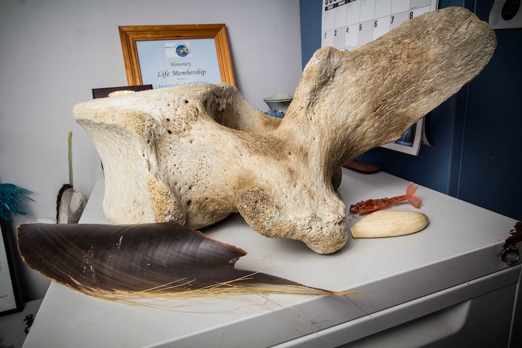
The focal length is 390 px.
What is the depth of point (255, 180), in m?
0.48
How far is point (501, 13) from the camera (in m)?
0.57
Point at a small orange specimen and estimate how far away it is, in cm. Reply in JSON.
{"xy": [387, 201], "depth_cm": 58.6}
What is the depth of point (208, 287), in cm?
42.6
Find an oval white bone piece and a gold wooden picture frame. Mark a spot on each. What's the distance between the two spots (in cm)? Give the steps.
Oval white bone piece: at (389, 224), depth ~ 51.8 cm
Gold wooden picture frame: at (174, 36), depth ~ 89.7 cm
Difference across the image ~ 53.4 cm
Depth difference = 89.7 - 51.8 = 37.9 cm
Straight-line distance = sqrt(difference across the image**2 + depth difference**2) = sqrt(53.4**2 + 37.9**2) = 65.5 cm
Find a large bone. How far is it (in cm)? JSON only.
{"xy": [270, 155], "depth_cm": 49.2}
